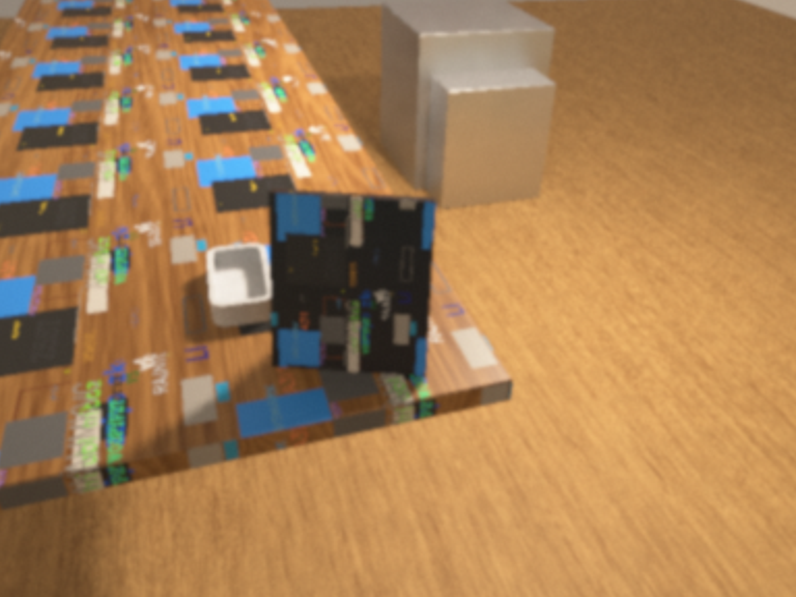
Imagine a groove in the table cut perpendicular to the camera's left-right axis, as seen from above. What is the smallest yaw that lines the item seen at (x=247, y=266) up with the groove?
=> 15°.
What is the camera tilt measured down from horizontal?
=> 35°.
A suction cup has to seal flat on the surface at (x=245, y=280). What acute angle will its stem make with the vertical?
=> 0°.
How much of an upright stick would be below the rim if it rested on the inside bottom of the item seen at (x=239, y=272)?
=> 22 mm.
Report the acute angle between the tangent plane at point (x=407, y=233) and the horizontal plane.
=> 75°.
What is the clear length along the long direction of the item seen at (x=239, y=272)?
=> 110 mm.
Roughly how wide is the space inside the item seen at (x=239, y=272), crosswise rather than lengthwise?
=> 55 mm.
